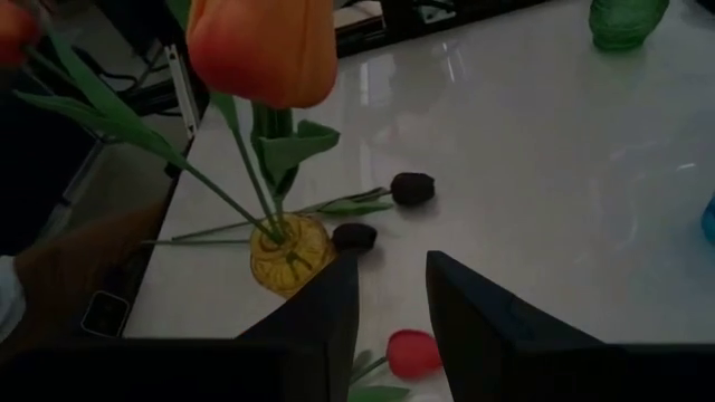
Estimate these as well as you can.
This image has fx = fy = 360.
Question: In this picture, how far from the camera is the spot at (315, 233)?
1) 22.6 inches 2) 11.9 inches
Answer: 2

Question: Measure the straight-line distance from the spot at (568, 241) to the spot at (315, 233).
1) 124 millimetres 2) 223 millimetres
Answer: 2

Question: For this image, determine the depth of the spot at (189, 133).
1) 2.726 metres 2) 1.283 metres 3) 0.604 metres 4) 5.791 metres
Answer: 3

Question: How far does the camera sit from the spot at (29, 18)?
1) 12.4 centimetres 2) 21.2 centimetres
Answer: 2

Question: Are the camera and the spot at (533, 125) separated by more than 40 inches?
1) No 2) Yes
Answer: 1

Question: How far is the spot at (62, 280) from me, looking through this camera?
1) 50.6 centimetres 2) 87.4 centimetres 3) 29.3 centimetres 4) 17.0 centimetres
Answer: 1

